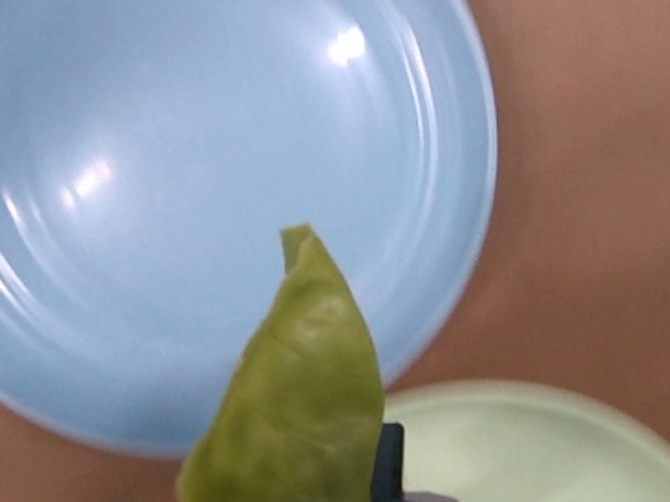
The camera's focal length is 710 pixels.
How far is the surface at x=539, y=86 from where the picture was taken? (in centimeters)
24.7 centimeters.
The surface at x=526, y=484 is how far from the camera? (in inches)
9.9 inches.
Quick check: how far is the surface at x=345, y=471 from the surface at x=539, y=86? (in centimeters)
18.0 centimeters.
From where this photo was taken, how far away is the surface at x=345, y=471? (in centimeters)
11.2 centimeters.
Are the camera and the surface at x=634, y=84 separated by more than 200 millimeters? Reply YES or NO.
YES.
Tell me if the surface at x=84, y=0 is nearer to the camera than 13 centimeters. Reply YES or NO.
NO.
